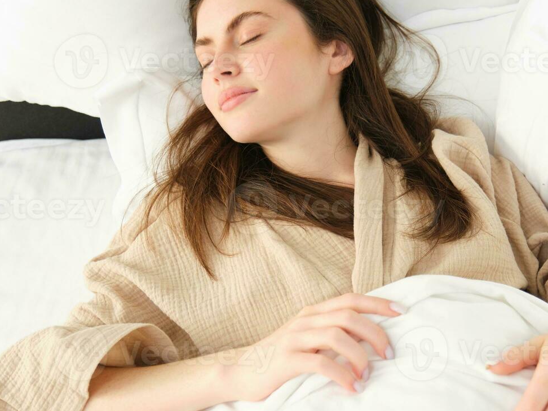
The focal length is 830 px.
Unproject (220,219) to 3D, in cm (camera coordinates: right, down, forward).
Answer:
(-7, 2, 113)

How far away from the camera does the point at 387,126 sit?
1.23m

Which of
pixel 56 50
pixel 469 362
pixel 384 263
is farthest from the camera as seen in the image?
pixel 56 50

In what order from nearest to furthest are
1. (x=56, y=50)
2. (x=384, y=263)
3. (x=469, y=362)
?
(x=469, y=362)
(x=384, y=263)
(x=56, y=50)

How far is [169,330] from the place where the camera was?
110cm

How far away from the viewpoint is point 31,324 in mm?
1249

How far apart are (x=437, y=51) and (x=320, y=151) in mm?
271

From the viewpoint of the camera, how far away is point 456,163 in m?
1.16

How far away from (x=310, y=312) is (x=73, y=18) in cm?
61

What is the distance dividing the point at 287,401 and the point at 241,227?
0.96 ft

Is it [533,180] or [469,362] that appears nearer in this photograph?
[469,362]

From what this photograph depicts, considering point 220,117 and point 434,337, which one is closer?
point 434,337

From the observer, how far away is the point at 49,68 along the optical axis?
132cm

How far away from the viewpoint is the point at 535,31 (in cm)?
113

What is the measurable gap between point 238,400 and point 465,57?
663mm

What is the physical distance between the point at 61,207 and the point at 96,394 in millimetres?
557

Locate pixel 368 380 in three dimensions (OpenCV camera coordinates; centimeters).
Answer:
(10, 18, 87)

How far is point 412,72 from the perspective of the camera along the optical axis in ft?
4.22

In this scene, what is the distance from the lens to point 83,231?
1.41m

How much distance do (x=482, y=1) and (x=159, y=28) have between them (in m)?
0.51

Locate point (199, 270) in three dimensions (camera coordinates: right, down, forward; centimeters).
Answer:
(-9, 8, 108)

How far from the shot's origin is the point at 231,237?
3.62ft
